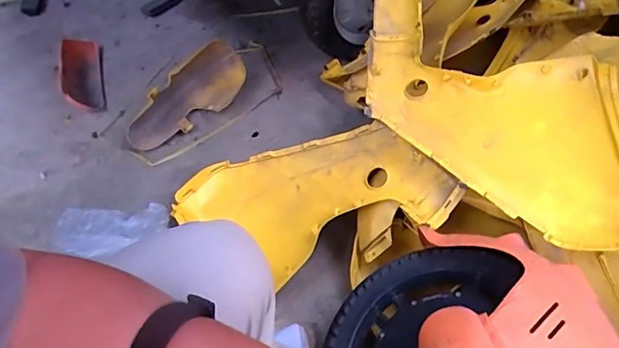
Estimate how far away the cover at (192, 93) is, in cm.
113.3
